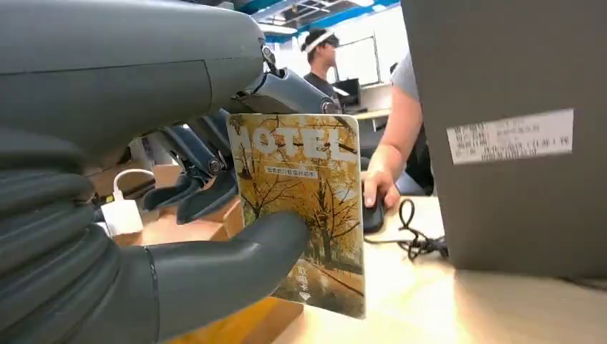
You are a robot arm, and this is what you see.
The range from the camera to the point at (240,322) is 23.8 cm.
